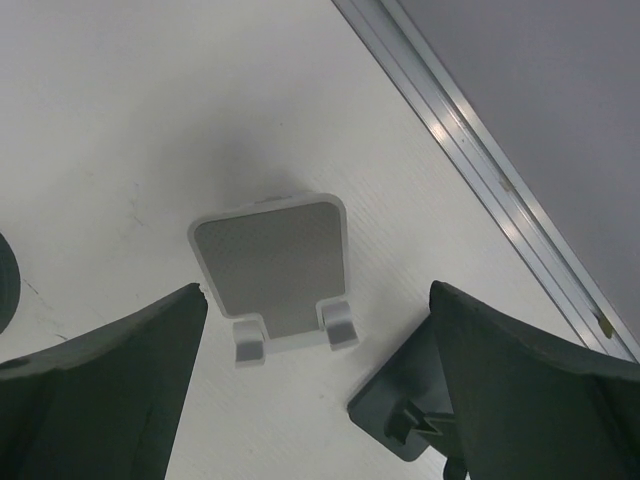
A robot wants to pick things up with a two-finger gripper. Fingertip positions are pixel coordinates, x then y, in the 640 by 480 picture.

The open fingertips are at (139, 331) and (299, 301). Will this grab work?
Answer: No

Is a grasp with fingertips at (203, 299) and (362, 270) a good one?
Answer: Yes

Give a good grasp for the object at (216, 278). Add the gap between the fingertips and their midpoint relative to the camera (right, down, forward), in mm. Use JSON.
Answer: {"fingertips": [[199, 302], [367, 268]], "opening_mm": 87, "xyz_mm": [-19, 20, 199]}

